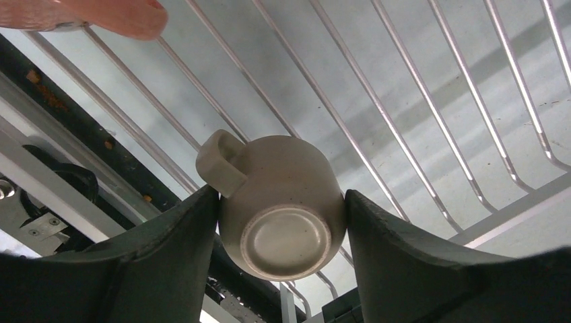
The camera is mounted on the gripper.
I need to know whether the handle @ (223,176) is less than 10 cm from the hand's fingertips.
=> Yes.
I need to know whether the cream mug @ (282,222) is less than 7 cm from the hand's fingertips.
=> Yes.
